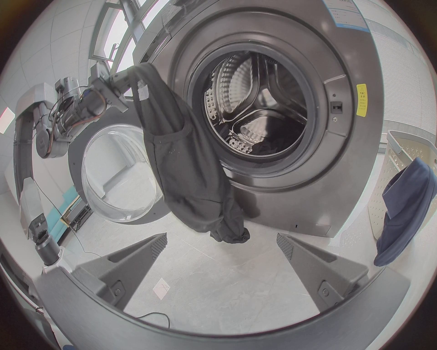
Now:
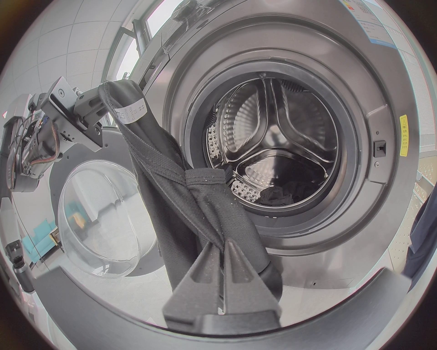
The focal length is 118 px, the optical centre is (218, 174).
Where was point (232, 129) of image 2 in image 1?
[228, 92]
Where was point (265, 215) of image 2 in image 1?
[253, 162]
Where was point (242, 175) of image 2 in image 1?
[237, 133]
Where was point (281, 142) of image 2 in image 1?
[271, 104]
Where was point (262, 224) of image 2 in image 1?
[249, 167]
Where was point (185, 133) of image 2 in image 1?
[188, 96]
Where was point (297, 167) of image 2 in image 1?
[286, 127]
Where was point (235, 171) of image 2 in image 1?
[231, 130]
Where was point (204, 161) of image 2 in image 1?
[204, 120]
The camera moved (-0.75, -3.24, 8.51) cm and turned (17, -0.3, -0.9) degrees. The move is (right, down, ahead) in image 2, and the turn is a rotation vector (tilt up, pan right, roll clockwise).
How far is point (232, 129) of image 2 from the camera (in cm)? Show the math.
Same point in image 1: (228, 92)
Lens distortion: too large to triangulate
Depth ~ 49.4 cm
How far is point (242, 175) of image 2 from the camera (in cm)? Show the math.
Same point in image 1: (237, 133)
Lens distortion: small
Without the rotation = (237, 133) rotated by (-17, 0.3, 0.9) degrees = (237, 170)
Parallax in x = 237 - 242 = -5 px, too small to triangulate
Depth ~ 55.5 cm
